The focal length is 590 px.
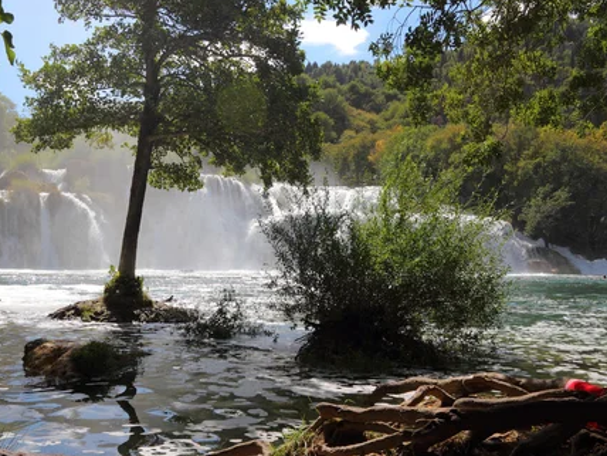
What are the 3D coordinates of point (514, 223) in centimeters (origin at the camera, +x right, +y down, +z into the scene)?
(2447, -51, 7089)

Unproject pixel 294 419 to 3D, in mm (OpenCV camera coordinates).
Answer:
(-119, 2348, 7295)

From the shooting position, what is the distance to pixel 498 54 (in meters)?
11.3

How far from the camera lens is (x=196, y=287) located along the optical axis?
30.6 meters

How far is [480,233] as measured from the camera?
39.8 ft

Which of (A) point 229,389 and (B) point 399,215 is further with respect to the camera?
(B) point 399,215

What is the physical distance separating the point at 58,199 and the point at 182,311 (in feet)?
122

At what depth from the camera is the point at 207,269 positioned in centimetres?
5143

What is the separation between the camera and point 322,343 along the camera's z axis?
465 inches

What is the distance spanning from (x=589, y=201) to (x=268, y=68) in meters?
60.0

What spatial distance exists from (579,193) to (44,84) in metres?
64.4

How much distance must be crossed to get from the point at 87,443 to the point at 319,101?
16.3 metres

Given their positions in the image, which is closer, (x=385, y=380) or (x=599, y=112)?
(x=385, y=380)

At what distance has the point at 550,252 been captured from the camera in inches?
2600

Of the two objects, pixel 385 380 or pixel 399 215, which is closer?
pixel 385 380

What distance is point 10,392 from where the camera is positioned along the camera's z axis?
826cm

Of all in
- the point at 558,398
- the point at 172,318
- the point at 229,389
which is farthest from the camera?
the point at 172,318

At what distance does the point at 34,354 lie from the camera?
10.1m

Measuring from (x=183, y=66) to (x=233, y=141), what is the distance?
338cm

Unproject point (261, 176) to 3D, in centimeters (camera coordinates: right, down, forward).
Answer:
(-148, -180, 2074)

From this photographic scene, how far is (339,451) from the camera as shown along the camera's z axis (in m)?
2.74

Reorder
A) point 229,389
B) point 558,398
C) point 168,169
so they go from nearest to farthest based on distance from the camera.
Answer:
point 558,398 < point 229,389 < point 168,169

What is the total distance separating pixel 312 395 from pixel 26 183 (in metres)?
70.3
